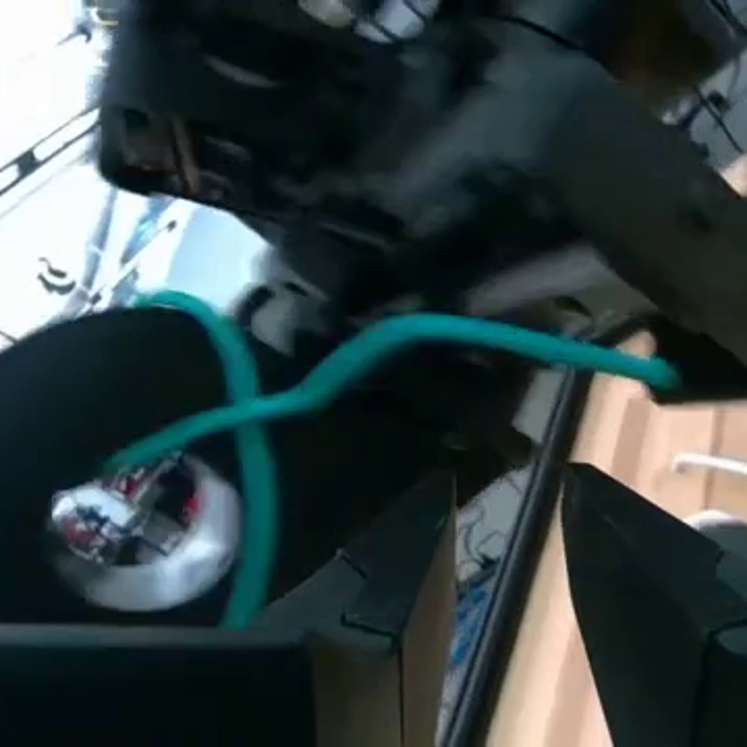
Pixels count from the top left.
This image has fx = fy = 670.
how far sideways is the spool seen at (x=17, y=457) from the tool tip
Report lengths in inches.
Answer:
Left 2.7 inches.
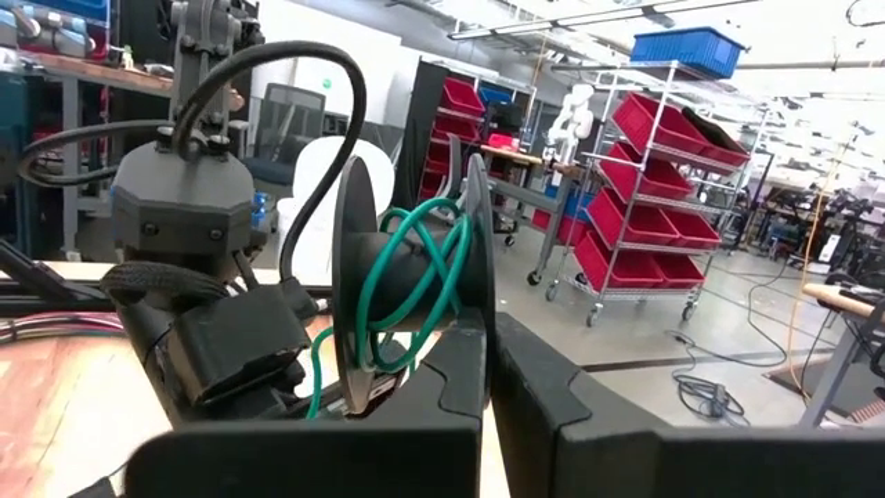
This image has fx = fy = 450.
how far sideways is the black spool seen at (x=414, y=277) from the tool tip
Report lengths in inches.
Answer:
Left 0.7 inches.
